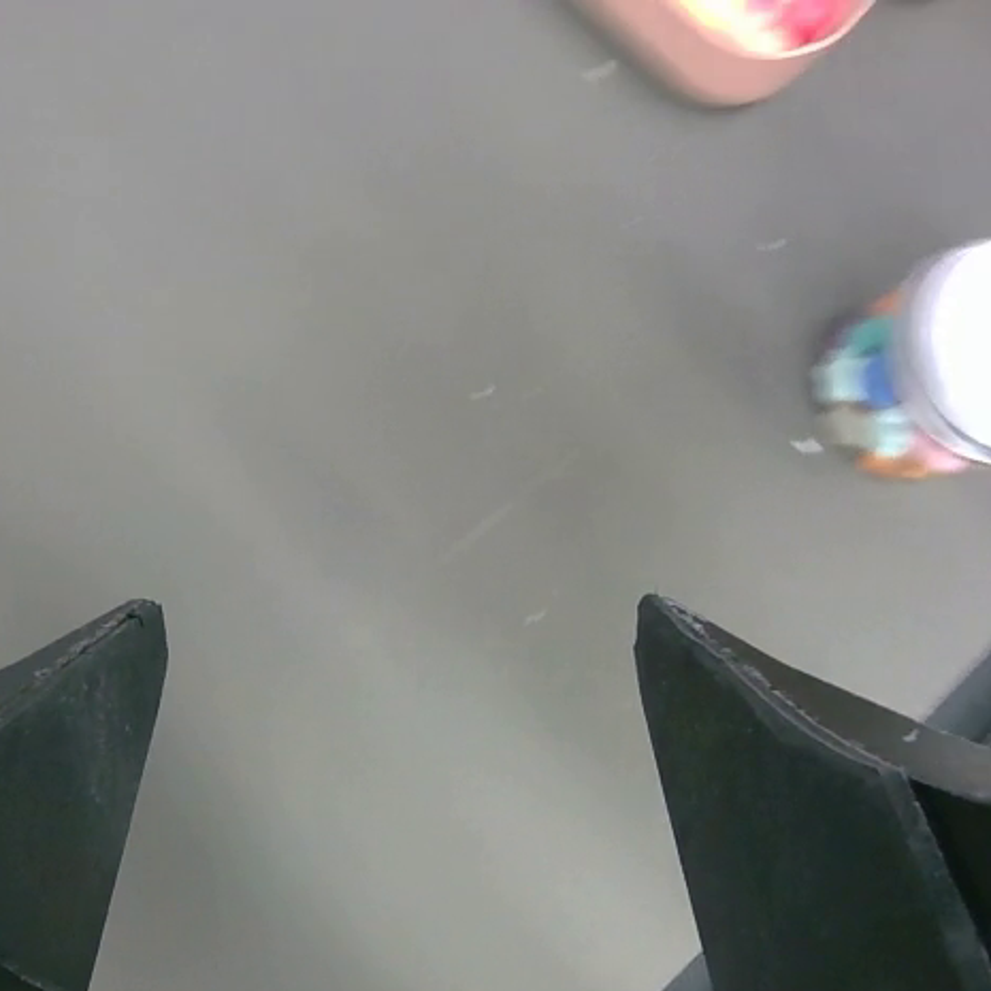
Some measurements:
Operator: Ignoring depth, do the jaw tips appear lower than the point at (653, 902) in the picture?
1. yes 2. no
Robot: 2.
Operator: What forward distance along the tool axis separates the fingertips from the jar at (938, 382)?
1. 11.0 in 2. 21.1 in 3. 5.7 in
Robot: 3.
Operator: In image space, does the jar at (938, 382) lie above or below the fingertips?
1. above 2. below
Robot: 1.
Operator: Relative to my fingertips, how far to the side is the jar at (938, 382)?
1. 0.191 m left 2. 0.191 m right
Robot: 2.
